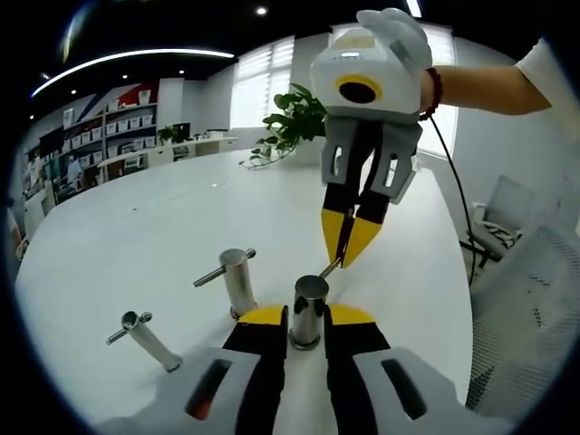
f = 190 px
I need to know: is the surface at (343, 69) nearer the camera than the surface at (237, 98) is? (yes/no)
yes
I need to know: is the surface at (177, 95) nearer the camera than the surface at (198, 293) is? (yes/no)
no
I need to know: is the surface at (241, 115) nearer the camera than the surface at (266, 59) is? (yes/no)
no
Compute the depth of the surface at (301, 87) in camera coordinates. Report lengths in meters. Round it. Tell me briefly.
The surface at (301, 87) lies at roughly 0.7 m from the camera.
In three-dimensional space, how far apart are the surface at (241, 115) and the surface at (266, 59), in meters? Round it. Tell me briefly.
The surface at (241, 115) and the surface at (266, 59) sit about 1.3 m from each other.
